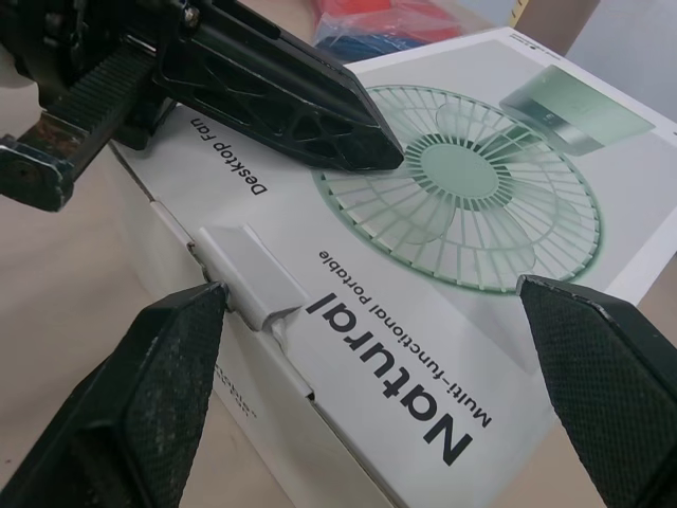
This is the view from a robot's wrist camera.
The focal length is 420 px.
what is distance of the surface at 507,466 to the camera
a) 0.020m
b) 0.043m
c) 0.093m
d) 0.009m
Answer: c)
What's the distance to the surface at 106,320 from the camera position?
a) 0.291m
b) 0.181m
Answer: b)
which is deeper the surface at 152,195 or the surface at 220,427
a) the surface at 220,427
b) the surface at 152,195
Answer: a)
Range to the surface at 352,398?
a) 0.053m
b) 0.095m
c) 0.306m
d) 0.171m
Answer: b)
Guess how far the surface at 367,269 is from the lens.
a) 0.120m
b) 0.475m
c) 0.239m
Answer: a)
